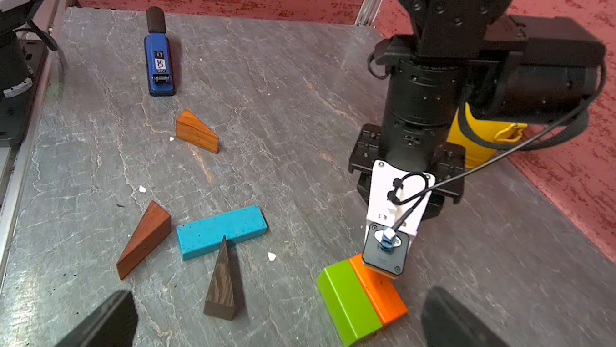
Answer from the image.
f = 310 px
To grasp the green block near (356,323), what opening width is needed in cm? No need to be exact.
Answer:
Roughly 4 cm.
At what distance from the camera does the orange block near (377,285) appear in cm? No need to be exact.
Answer:
Roughly 29 cm.
